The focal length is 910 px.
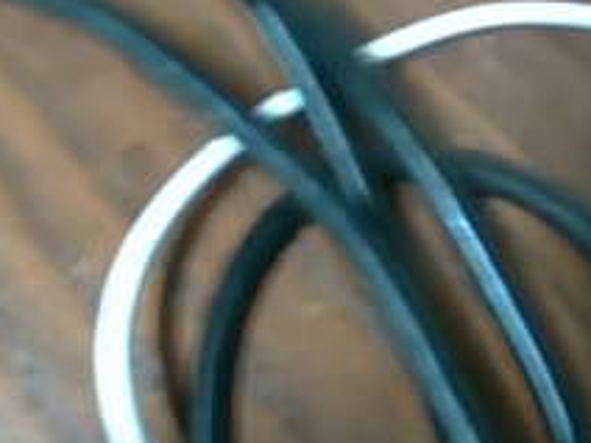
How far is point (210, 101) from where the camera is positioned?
117mm

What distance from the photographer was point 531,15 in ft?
0.415

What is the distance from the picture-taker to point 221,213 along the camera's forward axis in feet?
0.375

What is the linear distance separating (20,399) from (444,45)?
2.80 inches

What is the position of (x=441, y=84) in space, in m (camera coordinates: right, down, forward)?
(0.018, -0.017, 0.123)

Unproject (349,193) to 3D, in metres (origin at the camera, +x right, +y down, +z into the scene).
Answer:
(0.006, -0.003, 0.114)

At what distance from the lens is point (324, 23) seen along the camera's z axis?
123 mm

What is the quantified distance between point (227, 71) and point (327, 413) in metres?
0.046

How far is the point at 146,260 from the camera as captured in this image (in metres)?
0.111

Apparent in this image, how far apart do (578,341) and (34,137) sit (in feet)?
0.236

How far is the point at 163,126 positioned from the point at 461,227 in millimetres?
39

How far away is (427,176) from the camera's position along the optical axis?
0.376 ft

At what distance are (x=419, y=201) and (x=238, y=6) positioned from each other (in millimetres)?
36

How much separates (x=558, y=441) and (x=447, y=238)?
1.07 inches

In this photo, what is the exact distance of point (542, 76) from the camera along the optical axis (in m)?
0.125

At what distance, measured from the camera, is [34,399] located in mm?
105

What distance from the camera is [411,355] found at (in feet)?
0.357

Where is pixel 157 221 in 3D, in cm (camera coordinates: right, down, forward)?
(-1.8, 0.0, 11.3)
